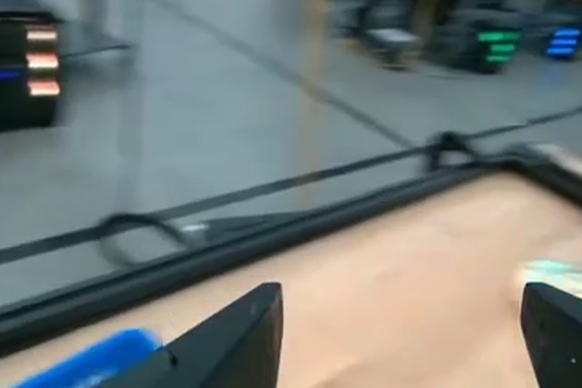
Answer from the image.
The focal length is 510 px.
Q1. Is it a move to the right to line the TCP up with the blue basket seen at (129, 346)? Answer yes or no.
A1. No

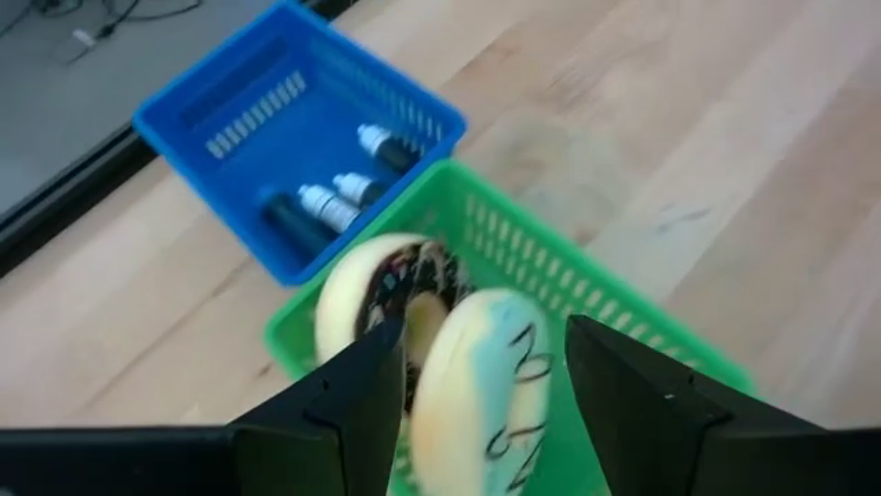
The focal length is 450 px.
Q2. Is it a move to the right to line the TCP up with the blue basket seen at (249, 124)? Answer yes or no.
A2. No

